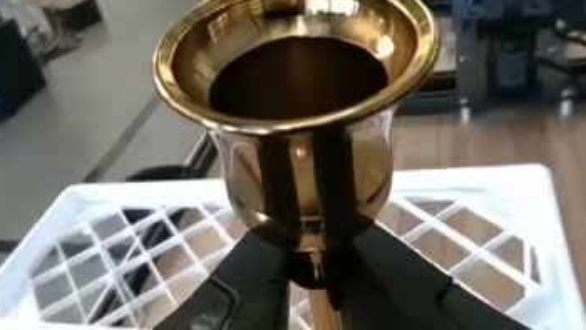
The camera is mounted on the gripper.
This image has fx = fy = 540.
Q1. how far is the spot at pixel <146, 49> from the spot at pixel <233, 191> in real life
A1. 3904 millimetres

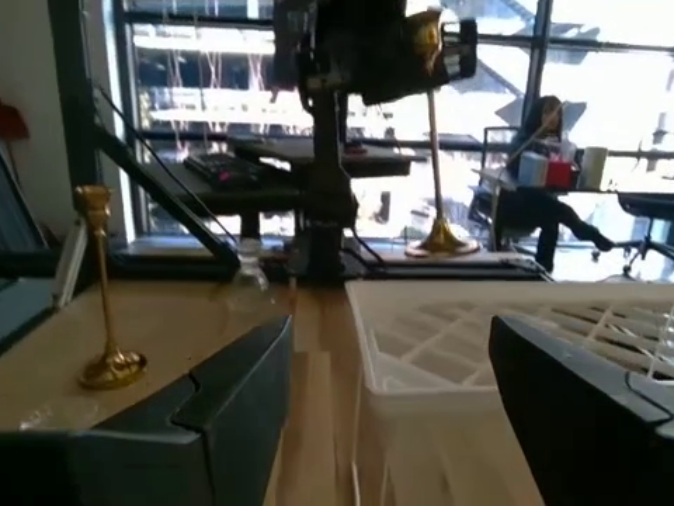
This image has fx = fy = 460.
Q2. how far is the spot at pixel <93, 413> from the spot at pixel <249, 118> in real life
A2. 3224 millimetres

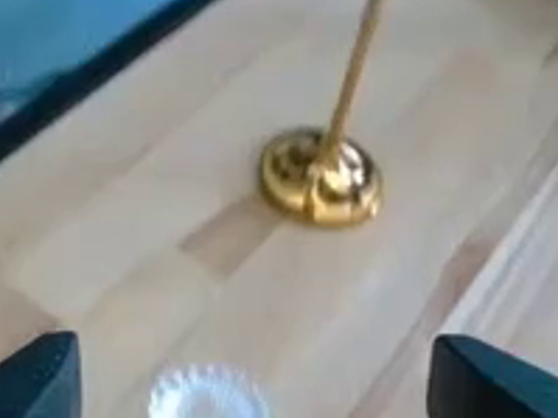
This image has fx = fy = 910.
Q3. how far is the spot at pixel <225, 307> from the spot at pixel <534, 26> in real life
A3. 314 millimetres

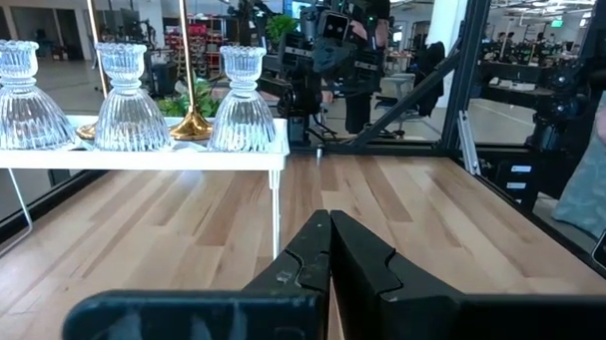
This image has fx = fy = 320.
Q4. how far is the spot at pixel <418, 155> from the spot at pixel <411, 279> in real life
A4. 758 millimetres

